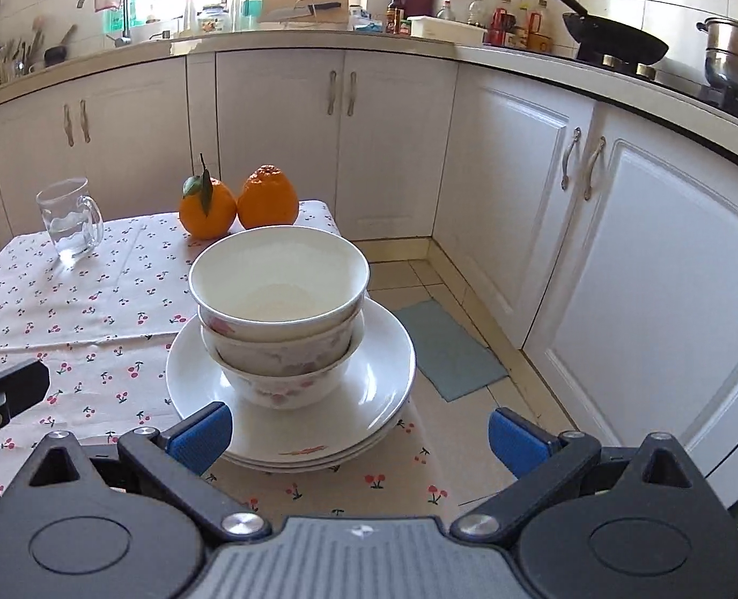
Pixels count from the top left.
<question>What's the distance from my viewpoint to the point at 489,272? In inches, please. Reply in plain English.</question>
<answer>The point at 489,272 has a depth from the camera of 45.4in.</answer>
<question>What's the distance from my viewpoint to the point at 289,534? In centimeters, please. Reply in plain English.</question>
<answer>The range from the camera to the point at 289,534 is 5.0cm.</answer>
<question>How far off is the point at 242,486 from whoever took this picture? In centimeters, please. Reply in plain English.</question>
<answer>From where the picture was taken, the point at 242,486 is about 23.5cm away.</answer>
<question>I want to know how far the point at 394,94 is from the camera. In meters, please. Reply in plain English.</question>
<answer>The point at 394,94 has a depth from the camera of 1.146m.</answer>
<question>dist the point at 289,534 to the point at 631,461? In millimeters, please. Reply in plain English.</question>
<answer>The estimated distance from the point at 631,461 to the point at 289,534 is 74mm.</answer>
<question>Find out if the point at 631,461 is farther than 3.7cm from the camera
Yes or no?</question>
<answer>Yes.</answer>
